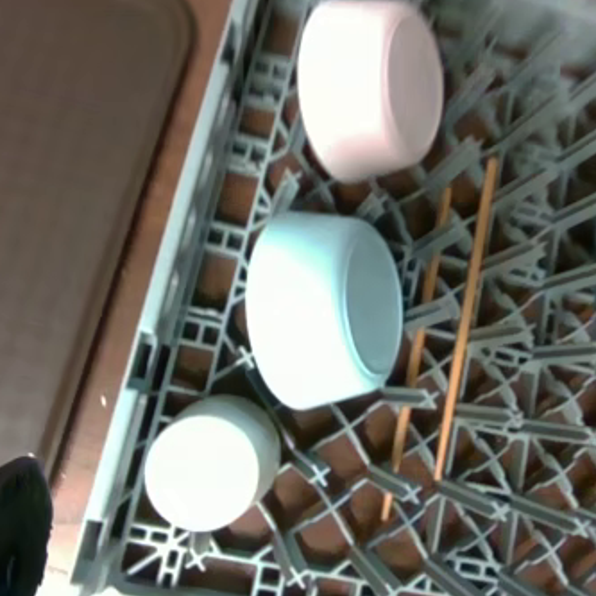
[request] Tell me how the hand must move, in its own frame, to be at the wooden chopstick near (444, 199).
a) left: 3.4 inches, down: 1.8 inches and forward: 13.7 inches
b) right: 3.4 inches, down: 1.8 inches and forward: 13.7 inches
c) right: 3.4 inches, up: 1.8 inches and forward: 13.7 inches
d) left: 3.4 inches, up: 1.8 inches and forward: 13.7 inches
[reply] b)
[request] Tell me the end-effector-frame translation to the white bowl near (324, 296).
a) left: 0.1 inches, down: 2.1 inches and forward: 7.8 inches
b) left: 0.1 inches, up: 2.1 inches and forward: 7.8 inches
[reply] a)
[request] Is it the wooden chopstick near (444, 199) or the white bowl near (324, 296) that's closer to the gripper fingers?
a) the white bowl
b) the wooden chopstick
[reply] a)
